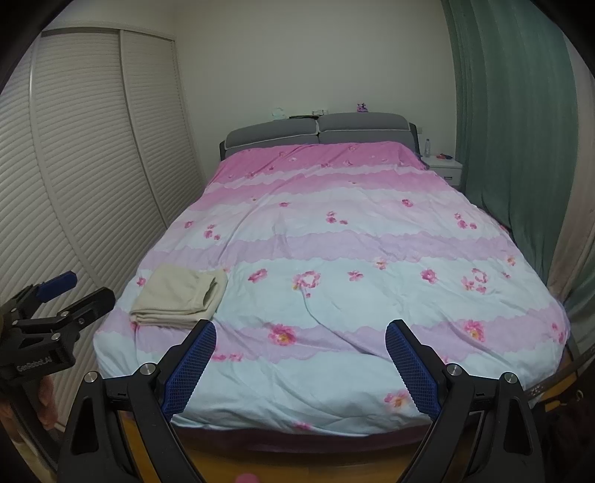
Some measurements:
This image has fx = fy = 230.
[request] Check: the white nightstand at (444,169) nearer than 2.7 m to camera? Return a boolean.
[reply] true
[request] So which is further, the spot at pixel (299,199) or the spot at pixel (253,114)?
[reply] the spot at pixel (253,114)
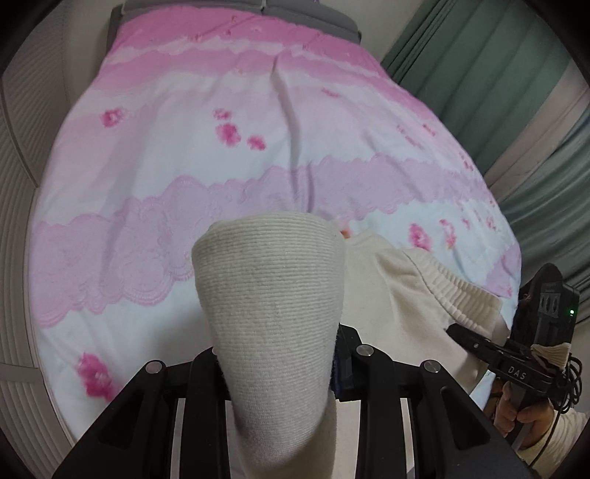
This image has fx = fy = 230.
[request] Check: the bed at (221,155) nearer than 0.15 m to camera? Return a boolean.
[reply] false
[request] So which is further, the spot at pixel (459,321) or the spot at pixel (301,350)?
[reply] the spot at pixel (459,321)
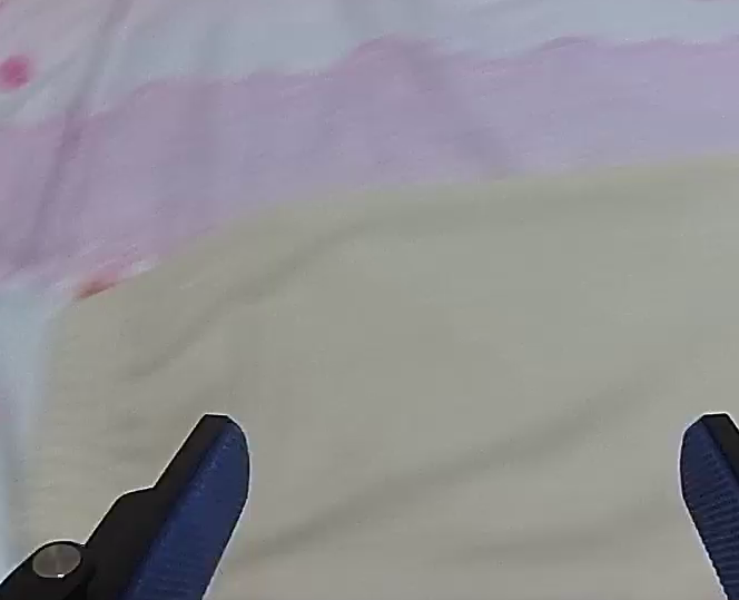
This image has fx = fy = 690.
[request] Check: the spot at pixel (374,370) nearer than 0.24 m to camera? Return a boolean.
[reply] false
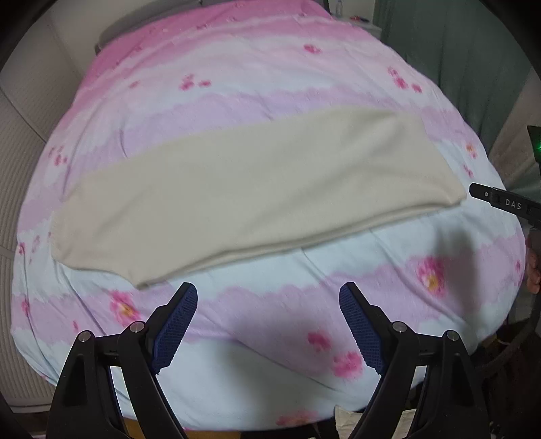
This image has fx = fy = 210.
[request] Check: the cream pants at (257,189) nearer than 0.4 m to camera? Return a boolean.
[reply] true
